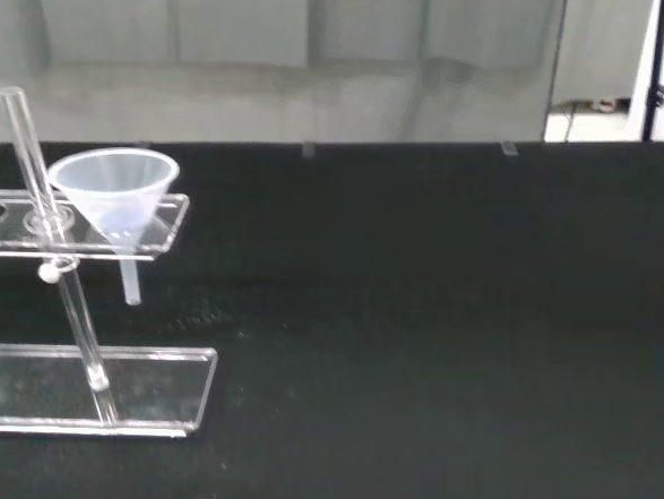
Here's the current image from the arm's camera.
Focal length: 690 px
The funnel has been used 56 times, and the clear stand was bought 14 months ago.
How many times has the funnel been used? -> The funnel has been used 56 times.
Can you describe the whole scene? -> A clear plastic stand on the left of a black surface holds a translucent white funnel. The rest of the black surface is mostly empty. Behind it is a grey backdrop, with a brighter area at the upper right.
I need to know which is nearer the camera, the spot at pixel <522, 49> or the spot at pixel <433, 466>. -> Pretty sure it's the spot at pixel <433, 466>.
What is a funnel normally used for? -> Pouring liquids into narrow openings
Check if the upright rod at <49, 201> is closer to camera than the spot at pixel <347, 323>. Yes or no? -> Yes
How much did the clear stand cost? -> Can't tell from the photo
